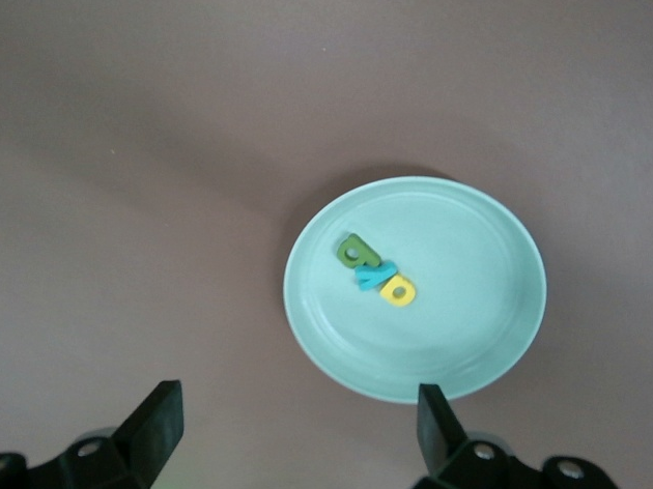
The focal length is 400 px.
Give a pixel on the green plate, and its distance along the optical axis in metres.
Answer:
(462, 338), 0.336 metres

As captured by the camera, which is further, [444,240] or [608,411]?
[608,411]

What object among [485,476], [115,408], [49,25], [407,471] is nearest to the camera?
[485,476]

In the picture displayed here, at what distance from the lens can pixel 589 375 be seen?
1.108 ft

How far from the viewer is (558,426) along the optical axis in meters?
0.361

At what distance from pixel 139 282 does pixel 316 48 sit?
0.258 meters

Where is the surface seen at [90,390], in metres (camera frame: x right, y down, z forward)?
(-0.257, 0.159, 0.436)

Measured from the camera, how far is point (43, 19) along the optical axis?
11.70 inches

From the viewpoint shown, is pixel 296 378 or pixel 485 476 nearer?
pixel 485 476

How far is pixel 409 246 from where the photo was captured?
314 millimetres

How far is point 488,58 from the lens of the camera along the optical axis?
0.863ft

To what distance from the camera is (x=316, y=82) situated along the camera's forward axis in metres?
0.285

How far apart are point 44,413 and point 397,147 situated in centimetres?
49.3

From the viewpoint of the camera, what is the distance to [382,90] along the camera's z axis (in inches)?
11.03

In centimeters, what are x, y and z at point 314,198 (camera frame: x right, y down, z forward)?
(-0.9, -3.6, 31.7)

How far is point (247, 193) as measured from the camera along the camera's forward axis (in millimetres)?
324

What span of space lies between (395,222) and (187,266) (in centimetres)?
18.8

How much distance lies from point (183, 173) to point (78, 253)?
14.0 centimetres
